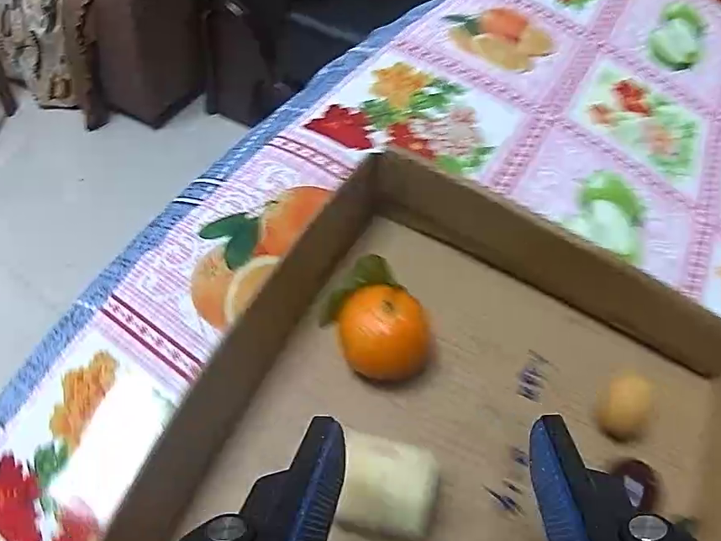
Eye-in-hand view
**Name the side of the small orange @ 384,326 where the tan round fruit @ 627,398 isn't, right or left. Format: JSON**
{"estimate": "left"}

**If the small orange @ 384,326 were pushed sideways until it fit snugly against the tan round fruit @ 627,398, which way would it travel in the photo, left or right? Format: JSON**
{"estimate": "right"}

